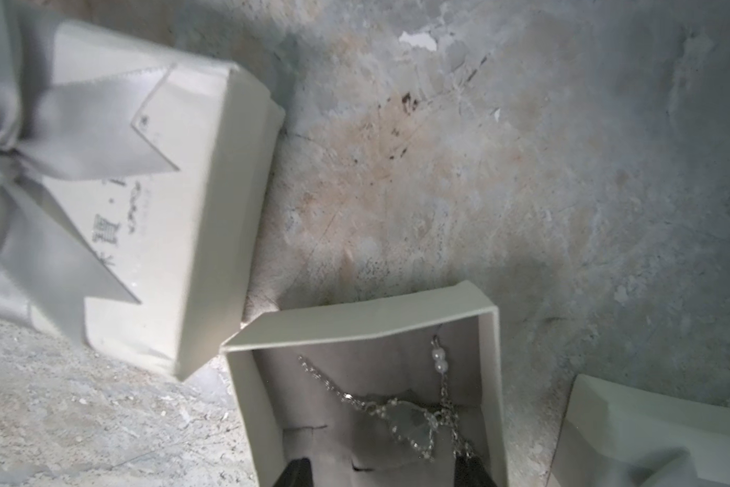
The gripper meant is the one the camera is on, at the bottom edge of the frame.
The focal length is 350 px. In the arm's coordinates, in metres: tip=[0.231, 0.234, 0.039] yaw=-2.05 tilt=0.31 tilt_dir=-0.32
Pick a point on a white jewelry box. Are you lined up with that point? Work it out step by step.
White jewelry box: pixel (180, 218)
Spot straight below the gripper: (382, 424)
Gap right in the picture ≈ -0.047 m
Gap up in the picture ≈ 0.065 m
Picture right, in the arm's axes = (cos(yaw), sin(yaw)) = (cos(-2.05), sin(-2.05)) = (-0.461, -0.887)
Picture up, in the arm's axes = (-sin(yaw), cos(yaw)) = (0.887, -0.461)
Move = gap right × picture right + gap up × picture up = -0.047 × (-0.461, -0.887) + 0.065 × (0.887, -0.461) = (0.079, 0.012) m
New position = tip + move = (0.231, 0.234) + (0.079, 0.012) = (0.310, 0.246) m
Distance to move = √(0.079² + 0.012²) = 0.080 m
Lined up (within 0.02 m)? 0.080 ≥ 0.02, so no
